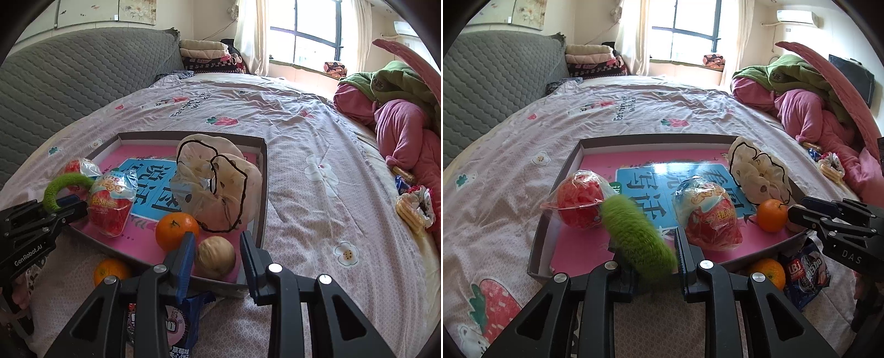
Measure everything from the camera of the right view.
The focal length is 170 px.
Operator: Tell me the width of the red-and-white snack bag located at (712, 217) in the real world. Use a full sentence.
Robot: To fit around the red-and-white snack bag located at (712, 217), the fingers should spread 4.8 centimetres.
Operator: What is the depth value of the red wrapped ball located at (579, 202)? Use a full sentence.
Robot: The distance between the camera and the red wrapped ball located at (579, 202) comes out to 12.1 centimetres.
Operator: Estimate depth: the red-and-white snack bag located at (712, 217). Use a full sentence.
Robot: The photo places the red-and-white snack bag located at (712, 217) at a depth of 12.0 centimetres.
